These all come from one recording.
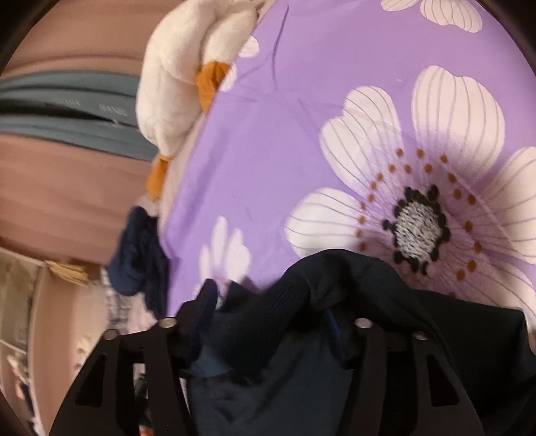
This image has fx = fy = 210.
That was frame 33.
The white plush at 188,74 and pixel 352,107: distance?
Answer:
Around 14.9 in.
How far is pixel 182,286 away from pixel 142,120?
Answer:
Around 19.2 in.
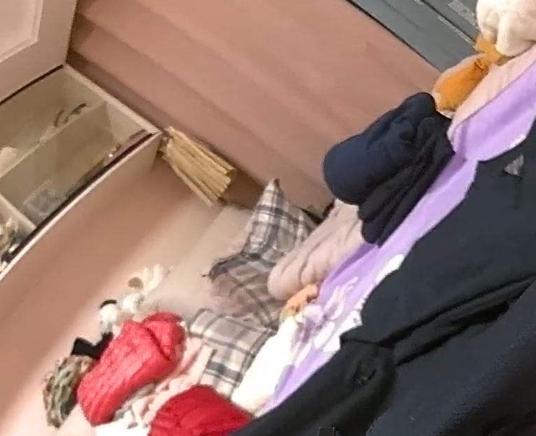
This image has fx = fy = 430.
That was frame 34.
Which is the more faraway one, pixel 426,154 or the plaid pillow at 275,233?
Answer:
The plaid pillow at 275,233.
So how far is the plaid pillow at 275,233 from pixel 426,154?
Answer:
Around 35.6 in.
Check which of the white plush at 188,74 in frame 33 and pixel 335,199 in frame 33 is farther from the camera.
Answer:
The white plush at 188,74 in frame 33.
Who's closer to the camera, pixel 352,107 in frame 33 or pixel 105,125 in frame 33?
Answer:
Pixel 352,107 in frame 33.
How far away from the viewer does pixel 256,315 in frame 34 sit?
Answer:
Around 55.7 in.
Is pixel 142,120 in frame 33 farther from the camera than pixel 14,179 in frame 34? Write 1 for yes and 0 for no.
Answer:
0
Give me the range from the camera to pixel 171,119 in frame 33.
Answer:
Around 17.2 in.
